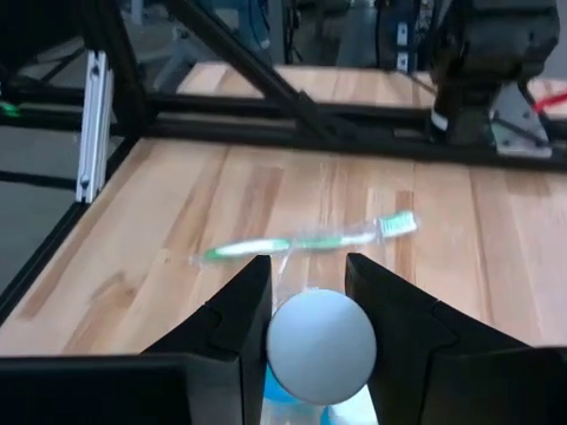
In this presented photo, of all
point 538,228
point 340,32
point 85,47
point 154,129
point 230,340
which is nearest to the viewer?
point 230,340

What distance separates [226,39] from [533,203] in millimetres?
321

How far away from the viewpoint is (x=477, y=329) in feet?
0.220

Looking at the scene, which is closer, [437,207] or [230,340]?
[230,340]

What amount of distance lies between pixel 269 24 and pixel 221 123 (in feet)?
3.683

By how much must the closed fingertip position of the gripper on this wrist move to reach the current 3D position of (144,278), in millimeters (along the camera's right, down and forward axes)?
(-127, 37, 215)

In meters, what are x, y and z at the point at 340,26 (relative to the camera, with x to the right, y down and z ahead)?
(0.350, -1.137, 2.345)

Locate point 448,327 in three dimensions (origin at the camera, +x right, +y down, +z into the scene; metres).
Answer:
(0.029, 0.020, 0.068)

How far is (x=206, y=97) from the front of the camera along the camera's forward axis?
0.475 metres

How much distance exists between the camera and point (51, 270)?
33.5 centimetres

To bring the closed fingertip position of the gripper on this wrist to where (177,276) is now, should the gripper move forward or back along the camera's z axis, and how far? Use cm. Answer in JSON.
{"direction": "forward", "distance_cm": 21.4}

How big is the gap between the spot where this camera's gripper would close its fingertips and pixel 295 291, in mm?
204

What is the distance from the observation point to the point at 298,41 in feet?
7.384

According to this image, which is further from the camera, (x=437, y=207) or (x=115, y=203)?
(x=115, y=203)

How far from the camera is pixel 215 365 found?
4.4cm

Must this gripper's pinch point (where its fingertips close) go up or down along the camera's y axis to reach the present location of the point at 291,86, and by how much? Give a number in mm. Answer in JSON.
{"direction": "up", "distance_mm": 143}

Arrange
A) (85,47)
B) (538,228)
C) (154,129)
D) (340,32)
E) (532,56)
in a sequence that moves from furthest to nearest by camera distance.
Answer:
1. (340,32)
2. (154,129)
3. (85,47)
4. (538,228)
5. (532,56)

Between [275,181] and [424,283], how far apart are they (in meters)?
0.174

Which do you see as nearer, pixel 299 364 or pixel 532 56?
pixel 299 364

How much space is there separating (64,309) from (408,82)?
47.2 cm

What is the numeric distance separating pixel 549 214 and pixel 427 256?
0.127 m

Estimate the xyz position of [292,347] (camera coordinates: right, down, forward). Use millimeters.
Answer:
(2, 26, 75)

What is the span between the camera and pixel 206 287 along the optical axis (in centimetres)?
31.6

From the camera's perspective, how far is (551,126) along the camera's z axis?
0.395 m

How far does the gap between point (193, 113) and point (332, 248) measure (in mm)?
258

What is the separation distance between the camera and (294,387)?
7.3 cm

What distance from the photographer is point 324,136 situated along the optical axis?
1.331 feet
